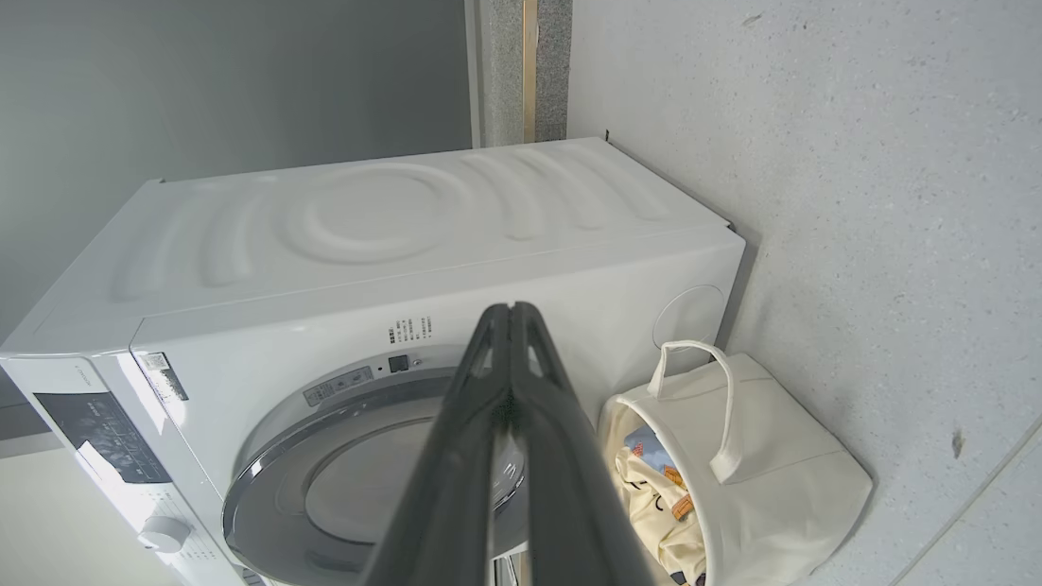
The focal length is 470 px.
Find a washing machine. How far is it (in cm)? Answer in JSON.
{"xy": [231, 355], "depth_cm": 46.4}
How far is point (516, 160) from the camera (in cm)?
80.3
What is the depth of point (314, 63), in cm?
117.9
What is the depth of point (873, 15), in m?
0.426
